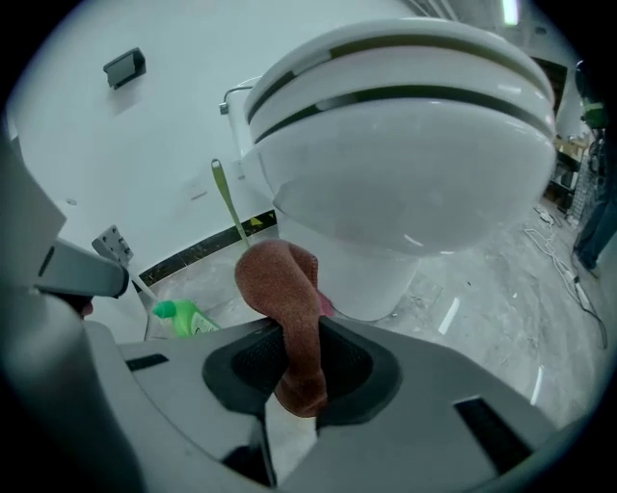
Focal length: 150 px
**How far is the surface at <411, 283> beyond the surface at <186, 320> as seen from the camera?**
17.0 cm.

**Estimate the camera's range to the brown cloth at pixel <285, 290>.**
9.2 cm.

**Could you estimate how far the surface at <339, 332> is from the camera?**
7.3 cm.

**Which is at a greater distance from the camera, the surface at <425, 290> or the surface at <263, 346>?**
The surface at <425, 290>.

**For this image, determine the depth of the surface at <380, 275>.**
24.2 cm.

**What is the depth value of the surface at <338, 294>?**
33.4 cm.

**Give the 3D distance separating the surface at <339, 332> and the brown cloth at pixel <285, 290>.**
4.2 cm.

